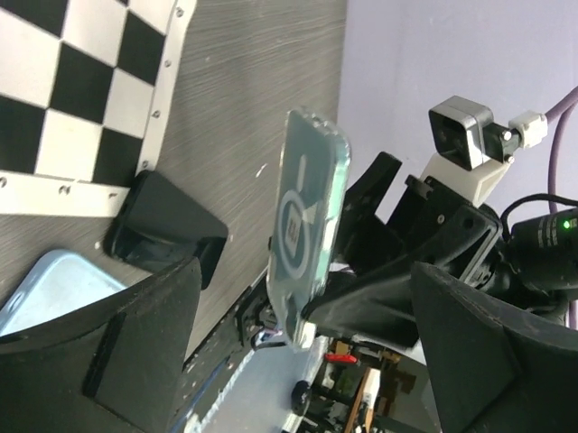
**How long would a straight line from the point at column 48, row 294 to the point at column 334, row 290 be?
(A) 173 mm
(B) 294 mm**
A

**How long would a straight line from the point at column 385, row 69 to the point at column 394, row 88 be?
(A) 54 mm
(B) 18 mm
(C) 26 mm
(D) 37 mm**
D

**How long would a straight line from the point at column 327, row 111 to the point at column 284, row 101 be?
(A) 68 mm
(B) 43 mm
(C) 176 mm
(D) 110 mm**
C

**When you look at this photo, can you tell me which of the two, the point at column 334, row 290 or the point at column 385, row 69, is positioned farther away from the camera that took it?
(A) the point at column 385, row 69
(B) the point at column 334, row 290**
A

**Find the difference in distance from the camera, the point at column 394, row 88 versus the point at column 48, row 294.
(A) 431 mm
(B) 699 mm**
A

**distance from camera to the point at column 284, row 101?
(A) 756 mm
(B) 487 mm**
B

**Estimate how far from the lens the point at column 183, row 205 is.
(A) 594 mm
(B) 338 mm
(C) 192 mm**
B

